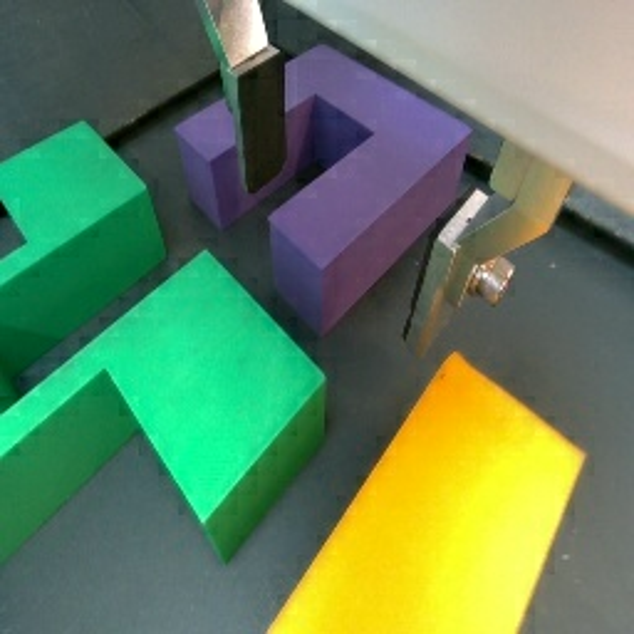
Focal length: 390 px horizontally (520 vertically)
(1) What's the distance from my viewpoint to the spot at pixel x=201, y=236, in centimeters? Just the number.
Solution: 18.9
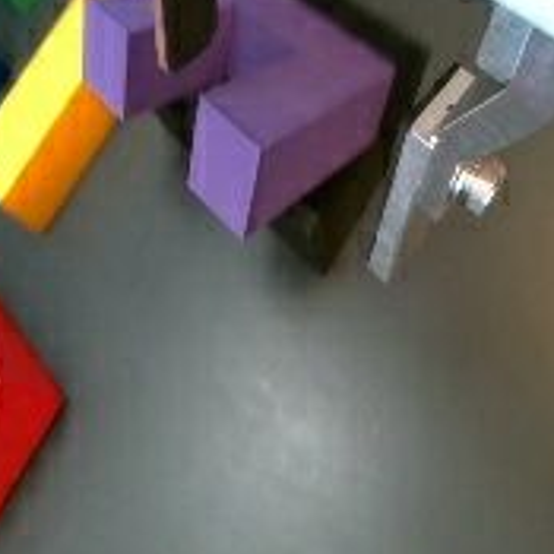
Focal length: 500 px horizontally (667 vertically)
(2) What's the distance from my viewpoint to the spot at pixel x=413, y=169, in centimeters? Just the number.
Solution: 11.3
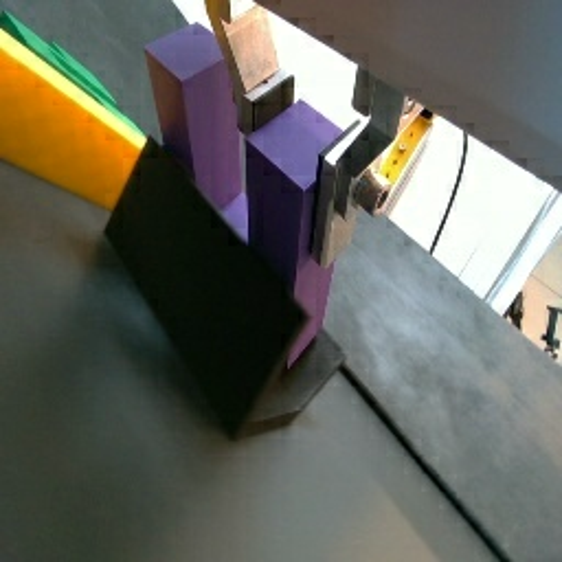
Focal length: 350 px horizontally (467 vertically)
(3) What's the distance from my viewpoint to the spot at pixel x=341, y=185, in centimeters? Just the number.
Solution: 10.9
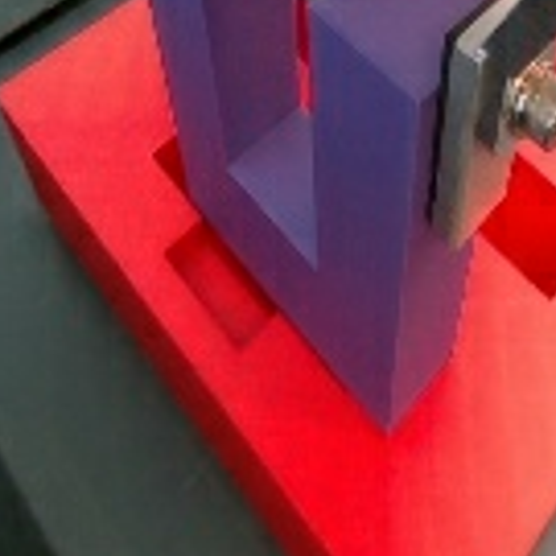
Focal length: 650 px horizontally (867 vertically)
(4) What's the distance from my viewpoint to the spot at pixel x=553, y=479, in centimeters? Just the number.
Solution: 18.2
